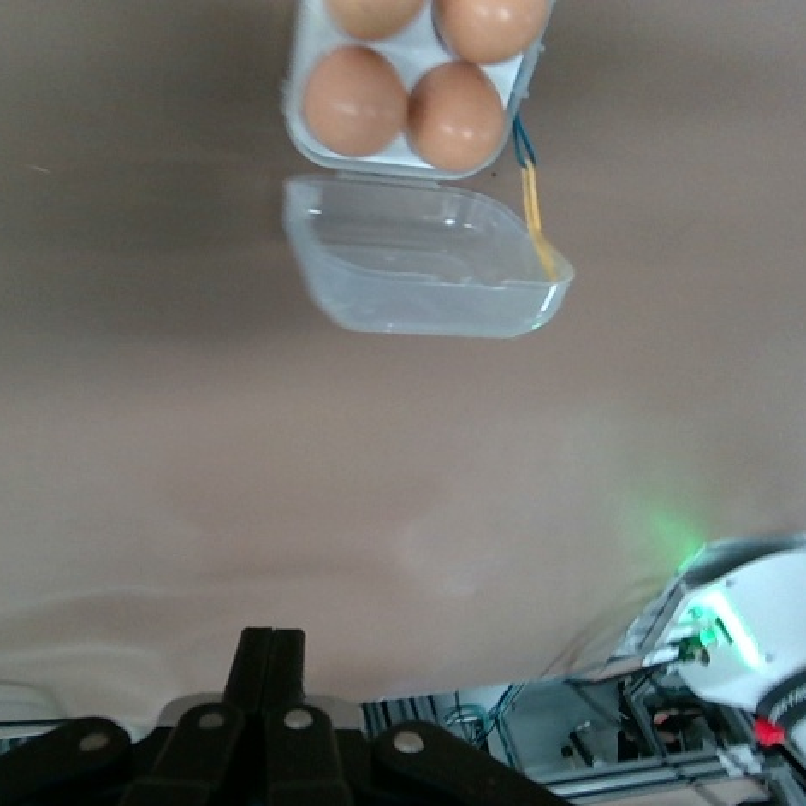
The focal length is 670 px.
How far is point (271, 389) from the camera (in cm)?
42.7
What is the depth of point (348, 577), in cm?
59.3
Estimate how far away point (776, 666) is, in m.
0.662
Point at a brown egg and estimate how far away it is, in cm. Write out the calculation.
Location: (353, 98)
Edge pixels: (318, 65), (392, 139)
Apparent size = sqrt((392 - 318)^2 + (139 - 65)^2) = 105 px
Actual size ≈ 4.2 cm
Depth = focal length * actual size / apparent size = 670 * 4.2 / 105 = 26.8 cm
